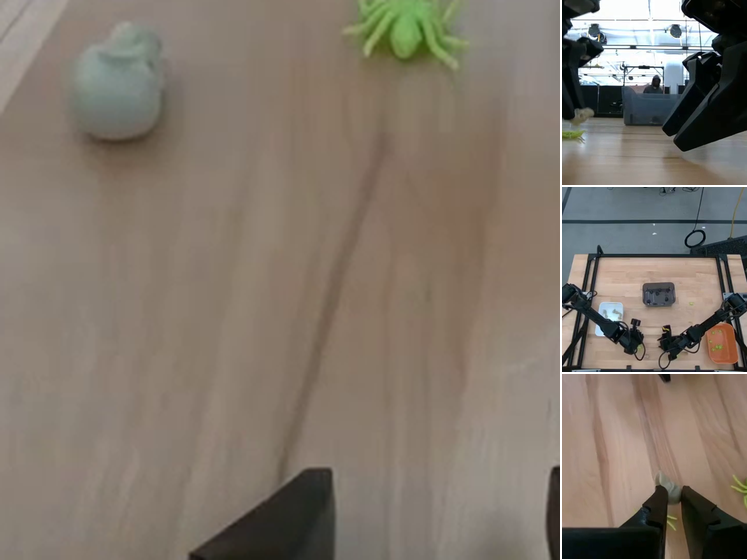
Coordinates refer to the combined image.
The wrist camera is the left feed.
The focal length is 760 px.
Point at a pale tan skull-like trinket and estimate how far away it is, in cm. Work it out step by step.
Pixel: (115, 82)
Opposite edges: (117, 24), (117, 140)
Apparent span = 140 − 24 = 116 px
Real span ≈ 2.2 cm
Distance from the camera = focal length × real span / apparent span = 760 × 2.2 / 116 = 14.4 cm
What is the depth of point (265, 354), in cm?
13.0
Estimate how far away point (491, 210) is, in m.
0.150
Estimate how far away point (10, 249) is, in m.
0.130
